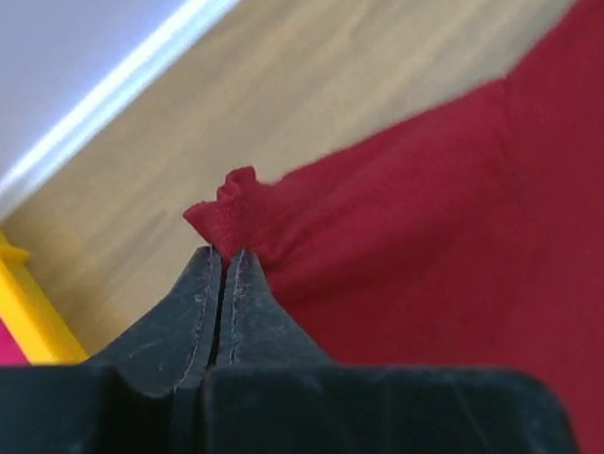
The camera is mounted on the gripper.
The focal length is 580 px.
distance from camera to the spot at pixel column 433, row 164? 0.287 m
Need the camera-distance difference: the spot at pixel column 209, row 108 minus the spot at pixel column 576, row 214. 0.050 m
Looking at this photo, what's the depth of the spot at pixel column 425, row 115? 0.306 m
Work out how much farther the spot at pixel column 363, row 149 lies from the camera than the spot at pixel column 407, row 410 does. 0.267 m
